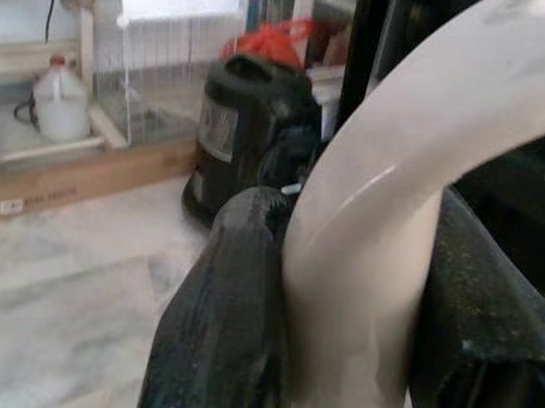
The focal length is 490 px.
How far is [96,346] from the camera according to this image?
89.5 cm

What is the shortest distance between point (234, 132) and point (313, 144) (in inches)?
6.66

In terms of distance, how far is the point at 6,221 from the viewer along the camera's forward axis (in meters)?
1.110

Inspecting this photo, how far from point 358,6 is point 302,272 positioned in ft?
3.658

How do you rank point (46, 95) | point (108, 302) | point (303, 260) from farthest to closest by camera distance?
1. point (46, 95)
2. point (108, 302)
3. point (303, 260)

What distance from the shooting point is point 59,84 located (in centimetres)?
129.7

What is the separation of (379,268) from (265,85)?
96.5 centimetres

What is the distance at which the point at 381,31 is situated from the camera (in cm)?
111.1

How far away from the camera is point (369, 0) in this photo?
1045 millimetres

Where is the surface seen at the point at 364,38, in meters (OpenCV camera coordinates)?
(0.219, -0.392, 1.125)

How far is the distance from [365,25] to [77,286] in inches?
34.06

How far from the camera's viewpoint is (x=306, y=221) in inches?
2.50

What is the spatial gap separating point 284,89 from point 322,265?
962 millimetres

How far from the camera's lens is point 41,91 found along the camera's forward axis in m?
1.302

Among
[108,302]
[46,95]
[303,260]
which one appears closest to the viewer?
[303,260]

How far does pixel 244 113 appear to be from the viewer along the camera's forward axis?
3.226 ft

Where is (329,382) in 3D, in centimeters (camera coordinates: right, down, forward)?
(0.9, 2.7, 7.3)

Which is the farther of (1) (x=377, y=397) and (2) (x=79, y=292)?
(2) (x=79, y=292)

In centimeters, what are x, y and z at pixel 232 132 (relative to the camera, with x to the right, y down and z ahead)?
(-8.3, -15.4, 101.2)

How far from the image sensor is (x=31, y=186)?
1.114 metres

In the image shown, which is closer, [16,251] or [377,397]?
[377,397]
